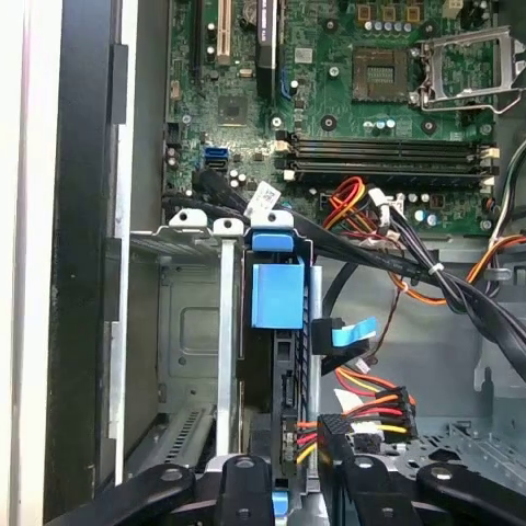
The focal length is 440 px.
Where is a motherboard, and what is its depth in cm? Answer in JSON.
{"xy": [294, 93], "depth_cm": 32.3}
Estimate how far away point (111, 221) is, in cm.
16.6
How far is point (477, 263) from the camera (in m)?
0.33
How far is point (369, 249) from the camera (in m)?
0.28
